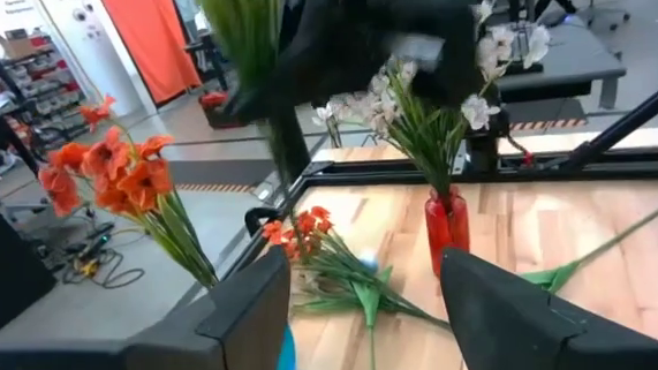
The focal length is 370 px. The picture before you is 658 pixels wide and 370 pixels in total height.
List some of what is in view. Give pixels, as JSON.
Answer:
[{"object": "orange spray", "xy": [305, 231]}]

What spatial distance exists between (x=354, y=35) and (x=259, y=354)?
170 mm

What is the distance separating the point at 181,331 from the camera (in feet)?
0.197

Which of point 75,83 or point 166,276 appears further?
point 75,83

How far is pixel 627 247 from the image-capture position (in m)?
0.477

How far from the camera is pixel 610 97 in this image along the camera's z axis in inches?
35.74

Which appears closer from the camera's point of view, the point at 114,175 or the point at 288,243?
the point at 114,175

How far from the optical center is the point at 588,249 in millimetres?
490

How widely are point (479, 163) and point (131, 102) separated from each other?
5.720m

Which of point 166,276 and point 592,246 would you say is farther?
point 166,276

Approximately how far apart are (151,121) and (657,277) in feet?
18.045

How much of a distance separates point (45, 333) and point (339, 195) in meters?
2.049

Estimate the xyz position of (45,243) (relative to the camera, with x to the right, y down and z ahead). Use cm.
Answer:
(-205.7, 42.7, 268.8)

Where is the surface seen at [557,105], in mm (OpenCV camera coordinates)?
(563, -196, 914)

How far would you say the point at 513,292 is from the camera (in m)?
0.074

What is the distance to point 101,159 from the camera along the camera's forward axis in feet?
0.884

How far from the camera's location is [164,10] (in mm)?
5029

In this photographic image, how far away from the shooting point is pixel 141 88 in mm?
5313
